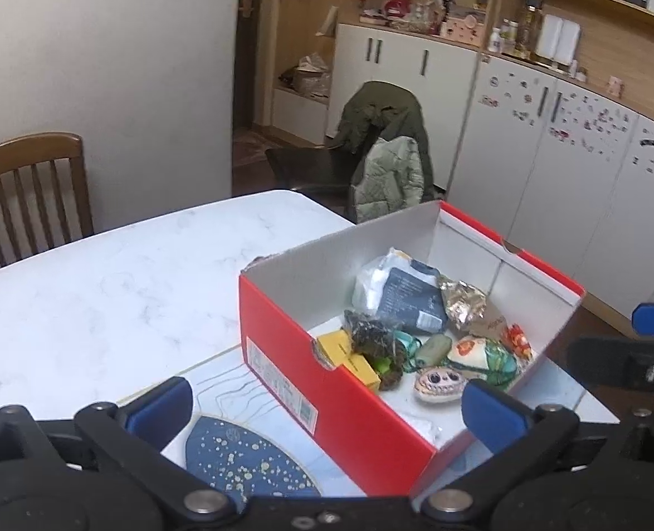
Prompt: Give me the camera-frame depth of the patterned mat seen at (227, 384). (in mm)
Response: 369

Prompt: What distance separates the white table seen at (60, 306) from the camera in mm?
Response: 416

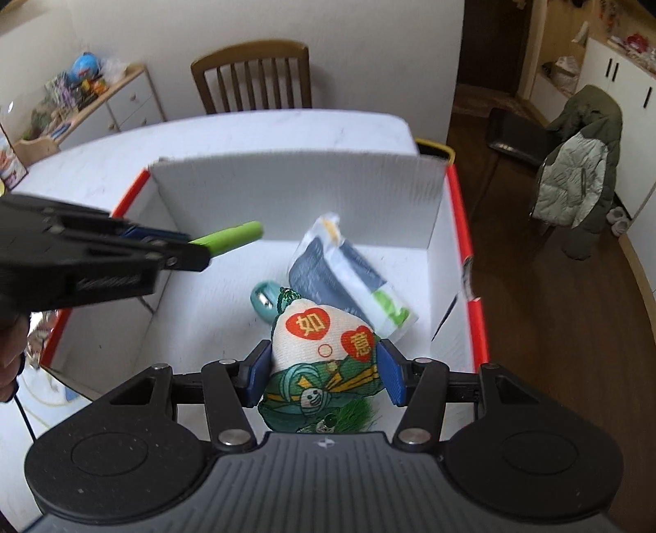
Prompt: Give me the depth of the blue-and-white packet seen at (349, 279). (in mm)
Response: 220

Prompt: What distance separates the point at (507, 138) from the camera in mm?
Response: 955

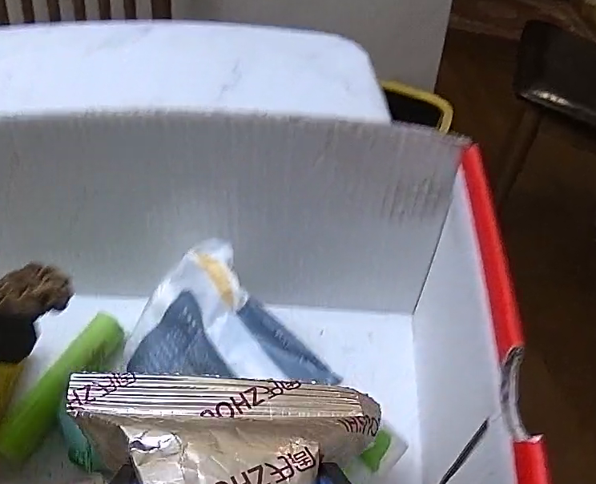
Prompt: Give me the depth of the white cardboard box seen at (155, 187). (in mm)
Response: 243

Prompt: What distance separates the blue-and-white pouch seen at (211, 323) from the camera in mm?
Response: 209

